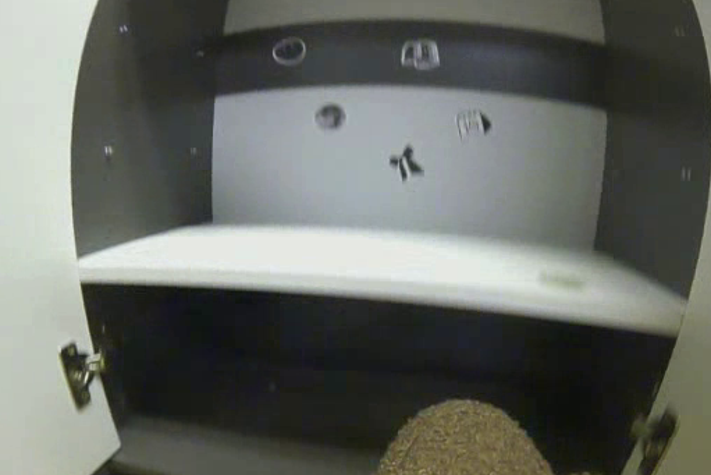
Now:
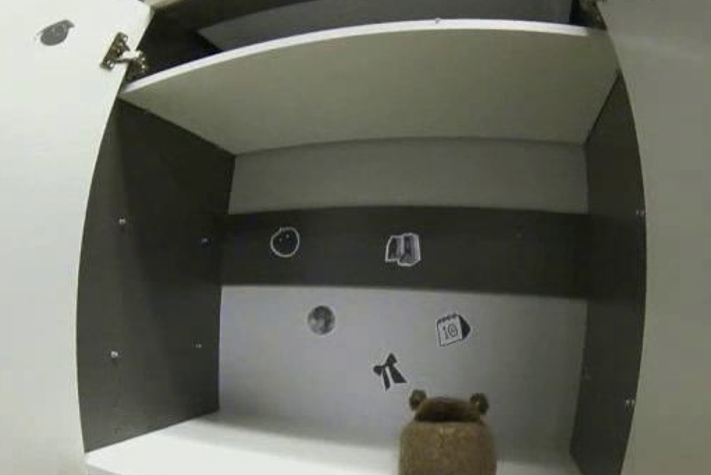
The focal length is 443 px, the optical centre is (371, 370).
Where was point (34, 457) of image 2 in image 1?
[18, 272]
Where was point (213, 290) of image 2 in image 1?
[206, 101]
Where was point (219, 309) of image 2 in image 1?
[212, 119]
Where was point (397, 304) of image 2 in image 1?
[414, 101]
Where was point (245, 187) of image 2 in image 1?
[242, 11]
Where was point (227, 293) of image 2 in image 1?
[221, 102]
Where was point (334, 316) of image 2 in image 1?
[344, 113]
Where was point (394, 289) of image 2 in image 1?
[411, 87]
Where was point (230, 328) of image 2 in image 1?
[224, 134]
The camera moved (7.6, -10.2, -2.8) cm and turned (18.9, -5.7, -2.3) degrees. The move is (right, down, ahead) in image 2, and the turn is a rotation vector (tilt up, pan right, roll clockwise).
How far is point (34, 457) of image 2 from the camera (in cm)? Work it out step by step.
Match in image 1: (18, 272)
Lens distortion: too large to triangulate
Estimated depth ~ 31.0 cm
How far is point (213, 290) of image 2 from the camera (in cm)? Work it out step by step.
Match in image 1: (206, 101)
Lens distortion: too large to triangulate
Estimated depth ~ 58.7 cm
